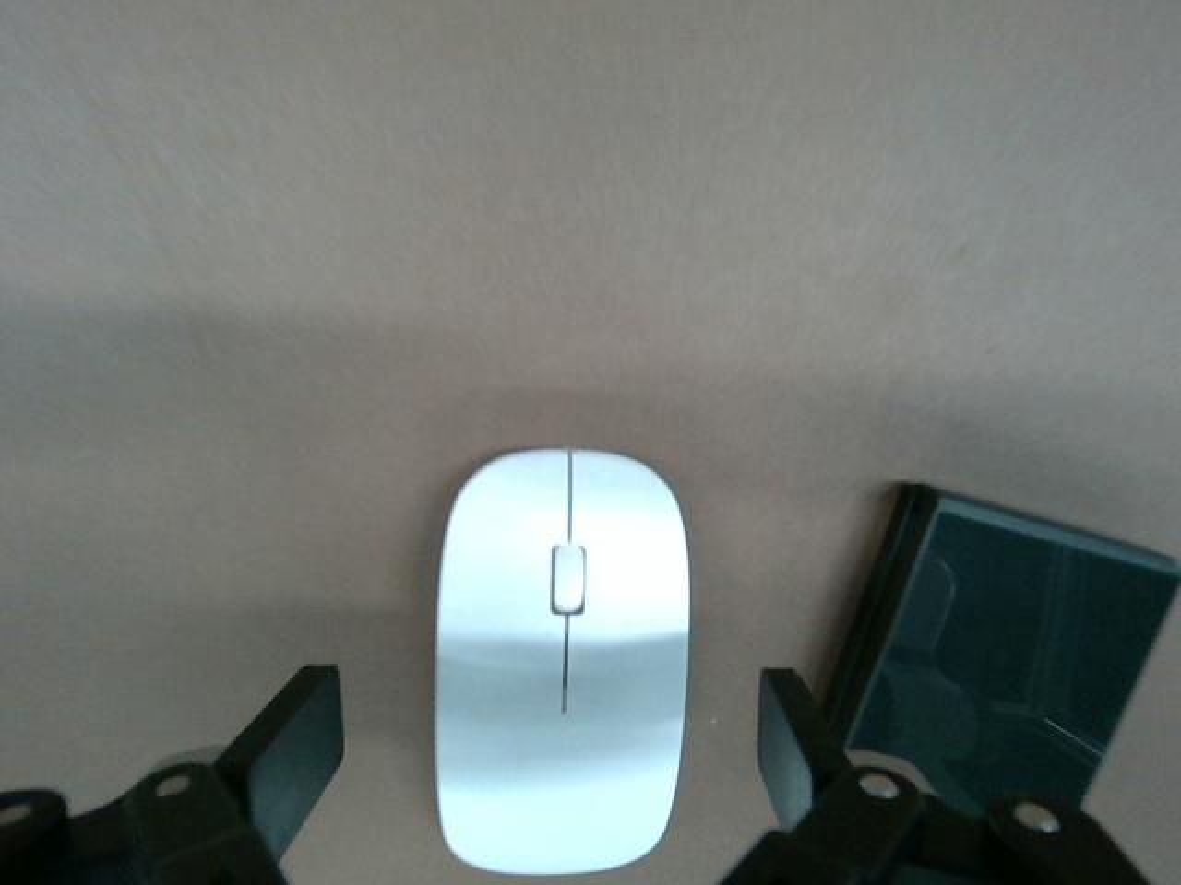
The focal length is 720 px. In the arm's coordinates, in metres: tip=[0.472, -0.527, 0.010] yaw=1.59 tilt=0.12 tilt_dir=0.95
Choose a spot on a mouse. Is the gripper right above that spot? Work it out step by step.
Mouse: at (563, 653)
Where the gripper would land: (551, 720)
Offset right in the image ≈ 0.002 m
Offset up in the image ≈ 0.020 m
Image right, in the arm's axes = (cos(yaw), sin(yaw)) = (cos(1.59), sin(1.59)) = (-0.019, 1.000)
Image up, in the arm's axes = (-sin(yaw), cos(yaw)) = (-1.000, -0.019)
Move = offset right × image right + offset up × image up = 0.002 × (-0.019, 1.000) + 0.020 × (-1.000, -0.019) = (-0.020, 0.002) m
New position = tip + move = (0.472, -0.527) + (-0.020, 0.002) = (0.452, -0.525) m
Length of the move = √((-0.020)² + 0.002²) = 0.02010 m
Lined up (within 0.02 m)? 0.02010 ≥ 0.02, so no
